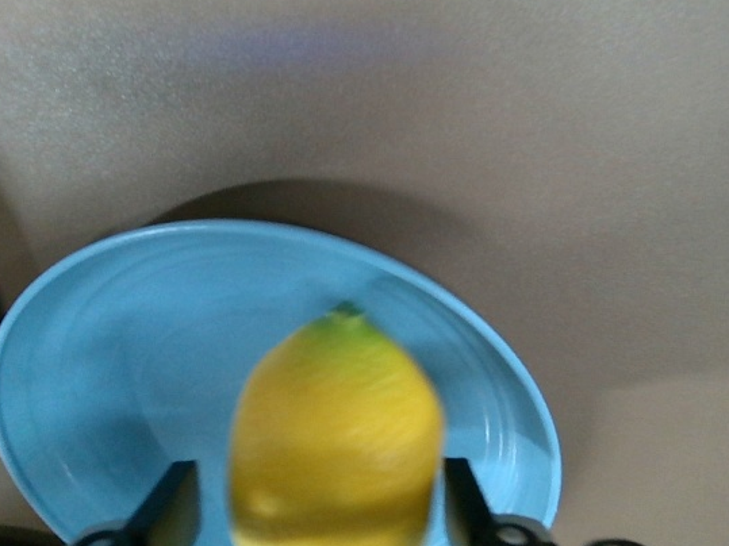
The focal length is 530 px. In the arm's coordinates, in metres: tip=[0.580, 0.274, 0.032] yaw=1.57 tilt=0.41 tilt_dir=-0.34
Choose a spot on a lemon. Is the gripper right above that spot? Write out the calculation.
Lemon: pixel (337, 456)
Spot straight below the gripper: (321, 474)
Gap right in the image ≈ 0.008 m
Gap up in the image ≈ 0.027 m
Image right, in the arm's axes = (cos(yaw), sin(yaw)) = (cos(1.57), sin(1.57)) = (0.001, 1.000)
Image up, in the arm's axes = (-sin(yaw), cos(yaw)) = (-1.000, 0.001)
Move = gap right × image right + gap up × image up = 0.008 × (0.001, 1.000) + 0.027 × (-1.000, 0.001) = (-0.027, 0.008) m
Target = tip + move = (0.580, 0.274) + (-0.027, 0.008) = (0.553, 0.282) m
Distance to move = √((-0.027)² + 0.008²) = 0.028 m
Lined up (within 0.02 m)? 0.028 ≥ 0.02, so no
